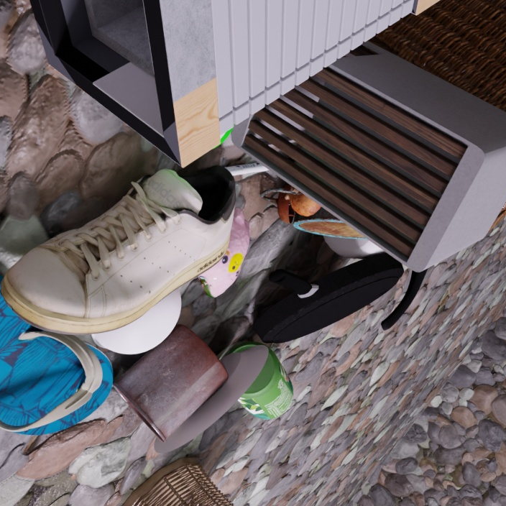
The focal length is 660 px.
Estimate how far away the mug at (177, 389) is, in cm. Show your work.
Opposite edges: (136, 413), (209, 346)
Actual size ≈ 11.5 cm
Size in the image = √((209 − 136)² + (413 − 346)²) = 99 px
Depth = focal length × actual size ÷ size in the image = 660 × 11.5 ÷ 99 = 76.7 cm
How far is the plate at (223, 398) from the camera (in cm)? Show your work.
Opposite edges: (257, 345), (172, 451)
Actual size ≈ 17.1 cm
Size in the image = √((257 − 172)² + (451 − 345)²) = 136 px
Depth = focal length × actual size ÷ size in the image = 660 × 17.1 ÷ 136 = 83.0 cm
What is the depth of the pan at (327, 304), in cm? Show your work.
Opposite edges: (254, 330), (401, 264)
Actual size ≈ 21.1 cm
Size in the image = √((401 − 254)² + (330 − 264)²) = 161 px
Depth = focal length × actual size ÷ size in the image = 660 × 21.1 ÷ 161 = 86.5 cm
